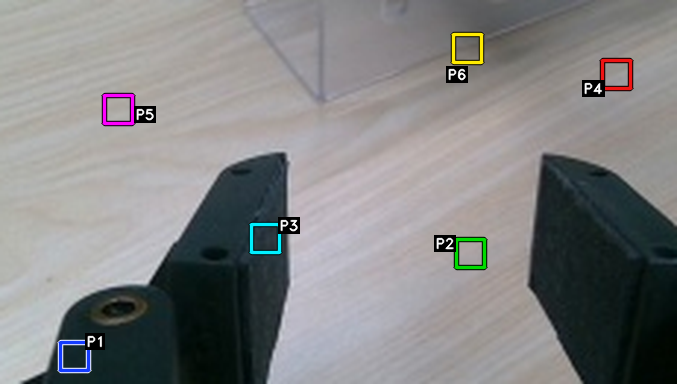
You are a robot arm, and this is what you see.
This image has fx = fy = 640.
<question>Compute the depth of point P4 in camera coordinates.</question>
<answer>0.244 m</answer>
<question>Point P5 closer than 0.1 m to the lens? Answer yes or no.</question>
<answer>no</answer>
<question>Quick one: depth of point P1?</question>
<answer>0.067 m</answer>
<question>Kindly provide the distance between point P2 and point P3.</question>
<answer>0.111 m</answer>
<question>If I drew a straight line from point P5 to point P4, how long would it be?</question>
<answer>0.186 m</answer>
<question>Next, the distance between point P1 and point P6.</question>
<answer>0.212 m</answer>
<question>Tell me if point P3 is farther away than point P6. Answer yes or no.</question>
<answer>no</answer>
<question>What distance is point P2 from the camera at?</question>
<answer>0.189 m</answer>
